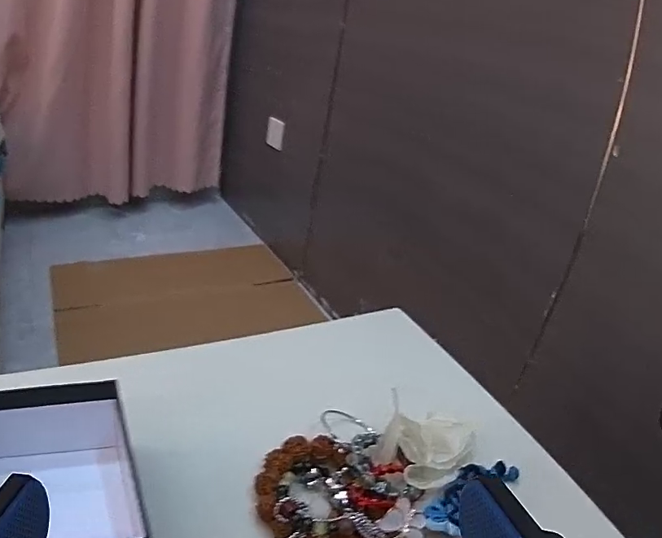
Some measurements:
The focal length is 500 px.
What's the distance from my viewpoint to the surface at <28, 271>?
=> 1209 millimeters
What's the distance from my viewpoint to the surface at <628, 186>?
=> 593 millimeters
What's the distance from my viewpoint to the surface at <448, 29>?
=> 835 millimeters
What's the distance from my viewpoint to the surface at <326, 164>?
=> 1233 millimeters
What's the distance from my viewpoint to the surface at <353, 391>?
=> 384 millimeters
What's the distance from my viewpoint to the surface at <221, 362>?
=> 384 millimeters
